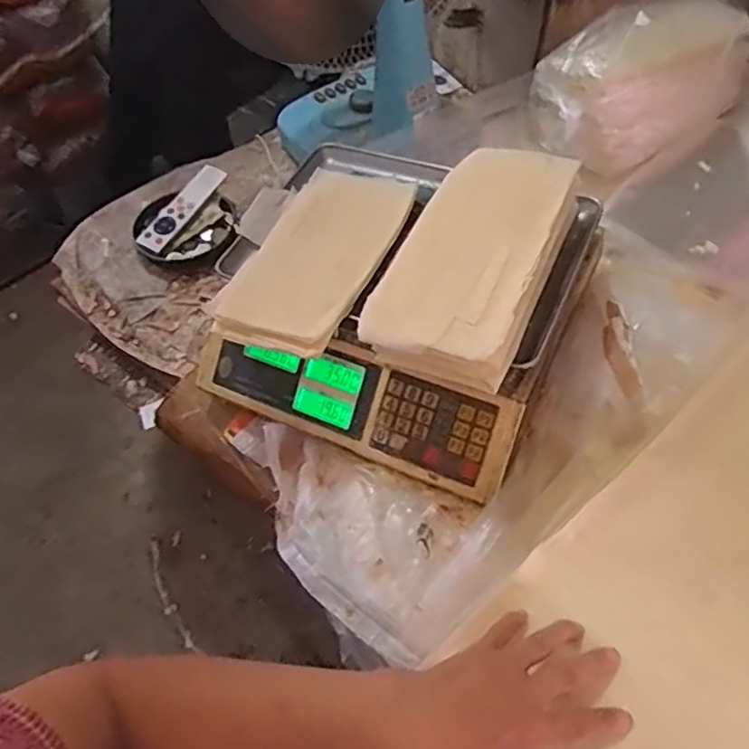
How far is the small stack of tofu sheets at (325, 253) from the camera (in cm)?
65.0
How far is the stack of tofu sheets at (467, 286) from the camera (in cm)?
58.7
